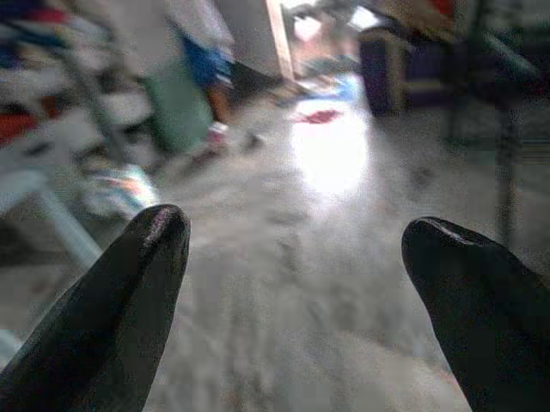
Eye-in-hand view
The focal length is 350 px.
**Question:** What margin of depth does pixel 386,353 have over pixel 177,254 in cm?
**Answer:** 75.2 centimetres.

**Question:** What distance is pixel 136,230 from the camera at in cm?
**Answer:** 8.1 centimetres.

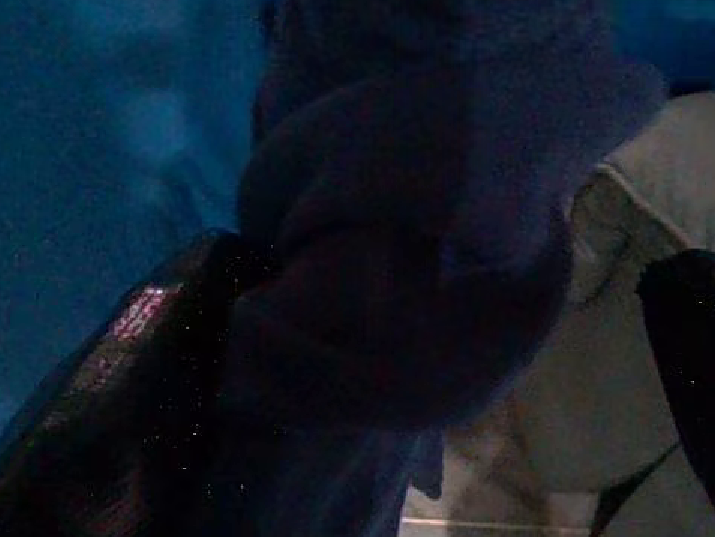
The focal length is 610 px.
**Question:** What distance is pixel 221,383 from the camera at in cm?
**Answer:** 8.2 centimetres.

